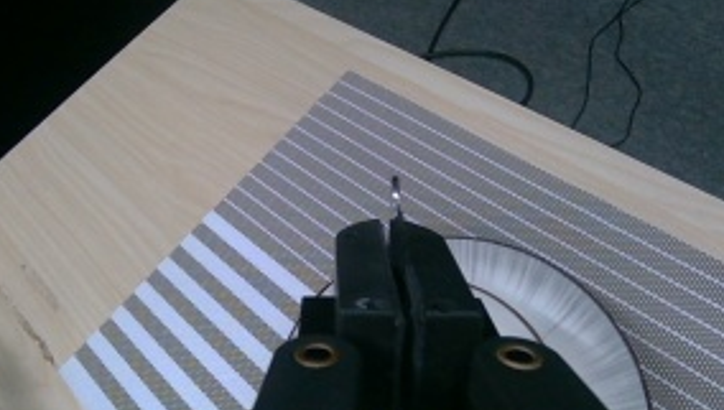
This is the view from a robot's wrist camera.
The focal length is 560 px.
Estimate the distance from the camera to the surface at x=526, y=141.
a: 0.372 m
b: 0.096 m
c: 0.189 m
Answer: a
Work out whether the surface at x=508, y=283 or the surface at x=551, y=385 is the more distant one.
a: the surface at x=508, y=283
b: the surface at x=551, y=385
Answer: a
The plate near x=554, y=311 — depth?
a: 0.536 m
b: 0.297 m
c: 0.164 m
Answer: b
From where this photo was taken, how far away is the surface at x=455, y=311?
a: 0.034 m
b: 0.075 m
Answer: b
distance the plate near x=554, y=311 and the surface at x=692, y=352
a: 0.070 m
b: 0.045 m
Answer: a
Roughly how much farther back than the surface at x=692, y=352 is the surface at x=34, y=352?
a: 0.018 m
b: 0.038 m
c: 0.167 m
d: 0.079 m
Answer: d
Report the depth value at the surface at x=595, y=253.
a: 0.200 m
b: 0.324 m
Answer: b
